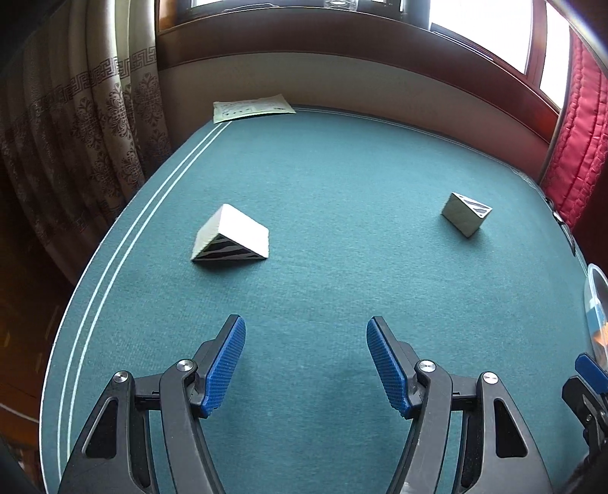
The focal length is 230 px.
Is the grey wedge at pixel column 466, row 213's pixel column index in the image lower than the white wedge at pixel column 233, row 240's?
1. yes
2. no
2.
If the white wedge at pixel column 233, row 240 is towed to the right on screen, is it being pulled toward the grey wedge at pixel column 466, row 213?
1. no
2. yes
2.
